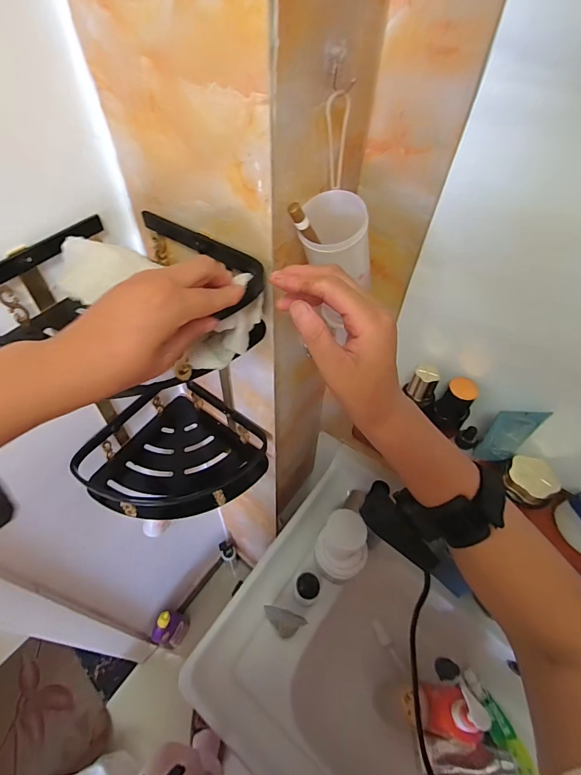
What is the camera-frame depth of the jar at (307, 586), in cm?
64.5
